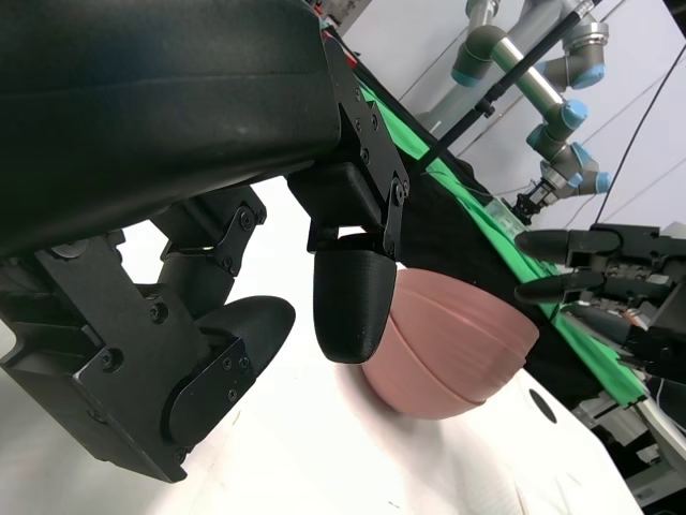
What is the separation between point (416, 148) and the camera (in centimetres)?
98.4

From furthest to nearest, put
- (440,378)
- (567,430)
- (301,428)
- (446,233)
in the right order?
(446,233) → (567,430) → (440,378) → (301,428)

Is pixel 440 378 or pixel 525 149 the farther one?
pixel 525 149

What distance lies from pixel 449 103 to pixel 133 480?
6.298ft

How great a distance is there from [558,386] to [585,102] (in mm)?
1488

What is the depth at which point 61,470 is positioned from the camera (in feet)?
0.496

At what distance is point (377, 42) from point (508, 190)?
963 millimetres

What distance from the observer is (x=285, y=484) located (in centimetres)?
21.5

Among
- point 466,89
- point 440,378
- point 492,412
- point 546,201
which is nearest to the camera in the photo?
point 440,378

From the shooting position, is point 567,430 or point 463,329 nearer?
point 463,329

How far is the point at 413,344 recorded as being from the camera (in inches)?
11.47

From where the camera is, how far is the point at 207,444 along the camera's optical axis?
0.654 ft

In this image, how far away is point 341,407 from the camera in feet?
0.962

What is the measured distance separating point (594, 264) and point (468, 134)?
6.119 ft

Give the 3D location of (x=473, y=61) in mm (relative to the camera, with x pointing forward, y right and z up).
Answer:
(1594, 469, 739)

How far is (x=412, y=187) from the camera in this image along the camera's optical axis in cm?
94.2

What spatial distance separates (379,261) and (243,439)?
141 millimetres

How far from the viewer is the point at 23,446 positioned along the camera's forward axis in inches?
5.83

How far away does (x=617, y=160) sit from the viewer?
2.029m

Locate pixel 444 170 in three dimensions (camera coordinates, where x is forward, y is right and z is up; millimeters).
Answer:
(1051, 236, 216)

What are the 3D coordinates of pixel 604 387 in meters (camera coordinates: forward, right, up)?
(1.042, 0.631, -0.323)

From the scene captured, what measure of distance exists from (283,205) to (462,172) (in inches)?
36.51
